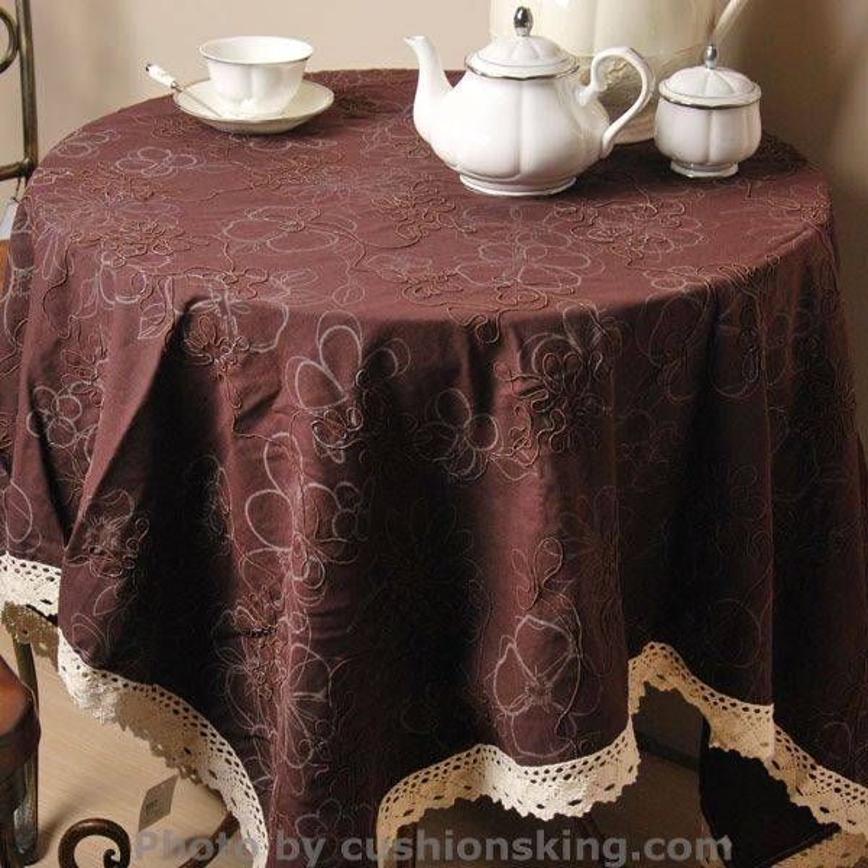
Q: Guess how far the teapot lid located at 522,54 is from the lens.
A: 69.2 in.
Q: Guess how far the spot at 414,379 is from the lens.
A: 61.7 in.
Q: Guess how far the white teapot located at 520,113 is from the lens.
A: 69.4 in.
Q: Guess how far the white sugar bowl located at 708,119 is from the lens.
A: 72.4 in.
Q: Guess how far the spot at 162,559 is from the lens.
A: 66.7 in.
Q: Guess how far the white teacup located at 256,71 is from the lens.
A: 78.3 in.
